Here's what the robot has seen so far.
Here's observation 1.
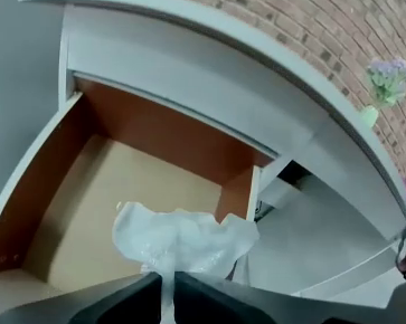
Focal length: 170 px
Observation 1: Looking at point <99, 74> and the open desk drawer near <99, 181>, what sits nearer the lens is point <99, 74>.
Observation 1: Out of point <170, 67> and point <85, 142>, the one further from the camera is point <85, 142>.
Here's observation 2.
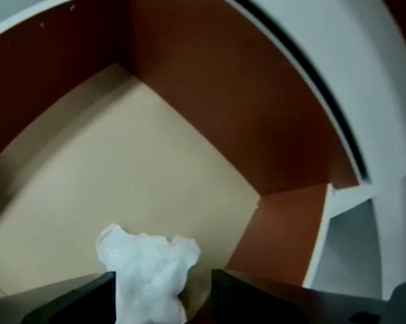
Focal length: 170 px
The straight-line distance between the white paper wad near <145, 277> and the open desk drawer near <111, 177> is 11 centimeters.
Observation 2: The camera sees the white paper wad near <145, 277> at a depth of 12 centimeters.
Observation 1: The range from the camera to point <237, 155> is 26 centimeters.
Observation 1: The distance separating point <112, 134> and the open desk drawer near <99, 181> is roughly 9 centimeters.
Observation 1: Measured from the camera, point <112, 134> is 28 centimeters away.
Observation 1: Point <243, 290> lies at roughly 6 centimeters from the camera.
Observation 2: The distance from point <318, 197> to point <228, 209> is 10 centimeters.
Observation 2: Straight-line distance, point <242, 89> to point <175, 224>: 15 centimeters.
